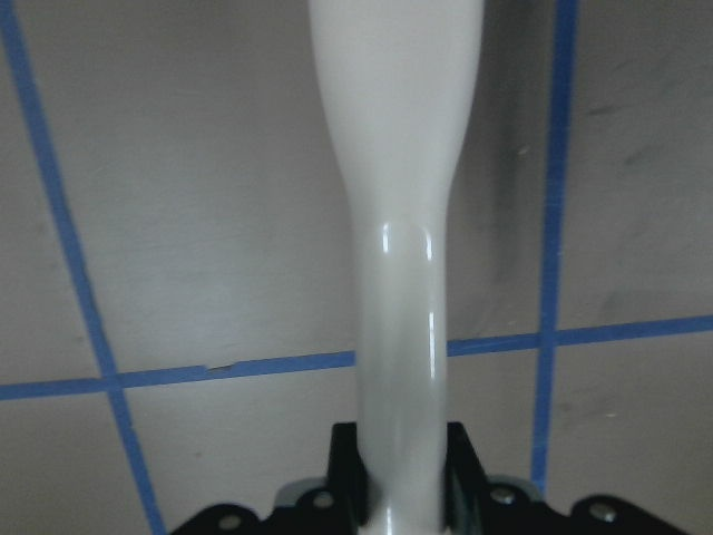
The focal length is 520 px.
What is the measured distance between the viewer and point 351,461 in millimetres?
134

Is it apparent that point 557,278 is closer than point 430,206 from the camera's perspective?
No

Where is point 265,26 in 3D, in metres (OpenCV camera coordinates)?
(-0.040, -0.105, 0.223)

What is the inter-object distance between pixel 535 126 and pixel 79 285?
24.1 cm

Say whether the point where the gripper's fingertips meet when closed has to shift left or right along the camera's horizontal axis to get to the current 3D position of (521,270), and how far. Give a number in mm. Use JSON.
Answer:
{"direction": "right", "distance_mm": 73}

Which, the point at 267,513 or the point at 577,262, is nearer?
the point at 577,262

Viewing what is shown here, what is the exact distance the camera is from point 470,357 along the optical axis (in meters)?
0.289

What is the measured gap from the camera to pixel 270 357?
28.7 cm

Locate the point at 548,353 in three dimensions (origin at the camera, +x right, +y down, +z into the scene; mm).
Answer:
(107, 47, 289)

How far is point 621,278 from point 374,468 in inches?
7.94

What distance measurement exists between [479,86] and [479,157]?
0.032m

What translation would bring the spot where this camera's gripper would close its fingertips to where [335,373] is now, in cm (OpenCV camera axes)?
(-2.5, 0.1, 13.1)

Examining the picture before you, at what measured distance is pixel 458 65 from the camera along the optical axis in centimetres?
11.2

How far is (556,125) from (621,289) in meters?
0.097

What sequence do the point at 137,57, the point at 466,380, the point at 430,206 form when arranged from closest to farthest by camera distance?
the point at 430,206
the point at 137,57
the point at 466,380

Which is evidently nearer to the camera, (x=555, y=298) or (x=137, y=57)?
(x=137, y=57)

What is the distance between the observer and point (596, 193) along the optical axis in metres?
0.254

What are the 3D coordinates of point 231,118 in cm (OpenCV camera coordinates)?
(-5.8, -6.9, 23.8)

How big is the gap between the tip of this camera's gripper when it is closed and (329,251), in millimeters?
126

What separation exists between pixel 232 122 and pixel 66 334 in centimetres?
14.9

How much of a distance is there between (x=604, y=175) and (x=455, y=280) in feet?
0.289

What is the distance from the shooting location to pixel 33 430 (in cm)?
30.3

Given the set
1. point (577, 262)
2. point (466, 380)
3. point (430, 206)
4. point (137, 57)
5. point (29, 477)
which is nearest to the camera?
point (430, 206)

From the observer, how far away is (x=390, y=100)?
111 millimetres

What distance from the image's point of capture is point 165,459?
31.3 cm

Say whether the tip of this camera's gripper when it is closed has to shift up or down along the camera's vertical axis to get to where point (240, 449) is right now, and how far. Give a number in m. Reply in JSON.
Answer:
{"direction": "down", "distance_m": 0.051}

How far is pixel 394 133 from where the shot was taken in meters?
0.113
